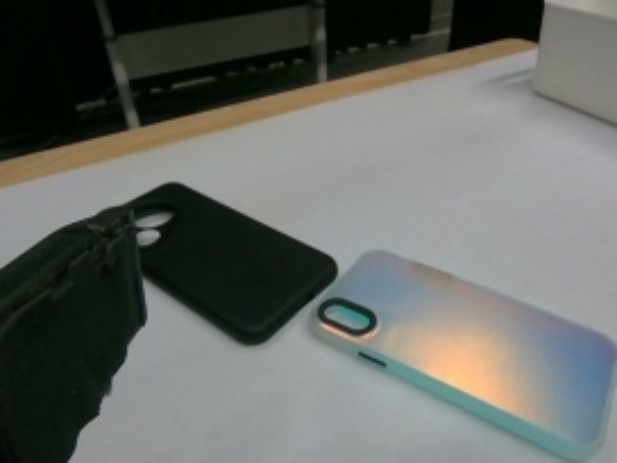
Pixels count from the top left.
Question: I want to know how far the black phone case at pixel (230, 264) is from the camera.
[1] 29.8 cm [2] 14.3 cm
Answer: 1

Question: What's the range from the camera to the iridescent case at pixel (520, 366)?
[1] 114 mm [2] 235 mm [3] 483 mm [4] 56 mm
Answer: 2

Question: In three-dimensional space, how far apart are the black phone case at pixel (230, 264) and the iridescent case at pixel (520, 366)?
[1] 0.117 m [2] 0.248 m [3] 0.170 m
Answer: 3

